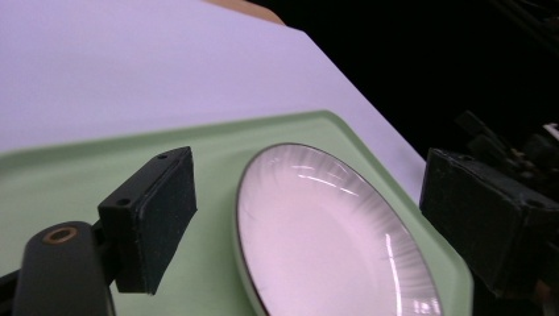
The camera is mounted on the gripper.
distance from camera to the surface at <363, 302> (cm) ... 20.4
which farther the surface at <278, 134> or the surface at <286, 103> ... surface at <286, 103>
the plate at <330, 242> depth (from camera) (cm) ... 22.5
